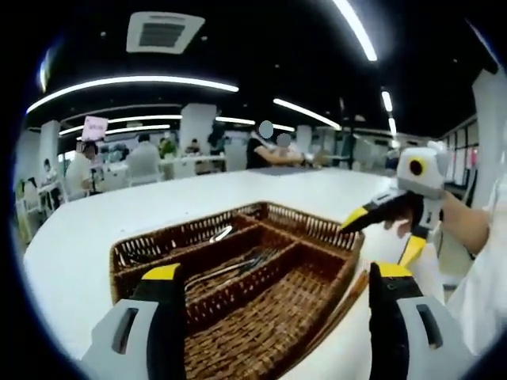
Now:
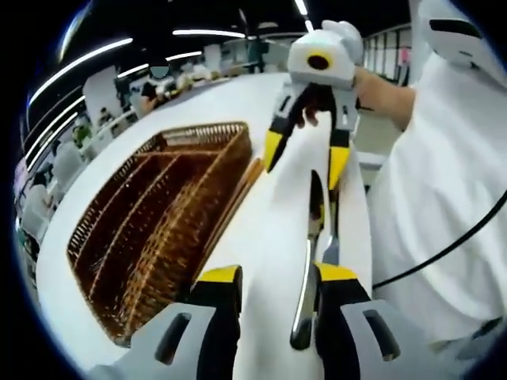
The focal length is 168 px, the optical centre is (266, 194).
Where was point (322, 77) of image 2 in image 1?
moved
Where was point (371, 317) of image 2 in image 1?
on the gripper
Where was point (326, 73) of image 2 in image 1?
moved
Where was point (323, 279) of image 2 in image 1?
on the gripper
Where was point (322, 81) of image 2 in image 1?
moved
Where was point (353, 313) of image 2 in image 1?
on the gripper
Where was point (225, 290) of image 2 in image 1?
on the gripper
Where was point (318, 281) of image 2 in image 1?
on the gripper
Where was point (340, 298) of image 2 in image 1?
on the gripper
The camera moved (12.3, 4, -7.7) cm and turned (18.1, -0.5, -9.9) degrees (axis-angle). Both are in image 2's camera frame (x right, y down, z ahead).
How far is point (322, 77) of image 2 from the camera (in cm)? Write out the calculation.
Match in image 1: it moved, so can't triangulate
Estimated depth ≈ 14.0 cm
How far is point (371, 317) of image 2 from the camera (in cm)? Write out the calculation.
Match in image 1: it moves with the camera, so can't triangulate
Estimated depth ≈ 4.8 cm
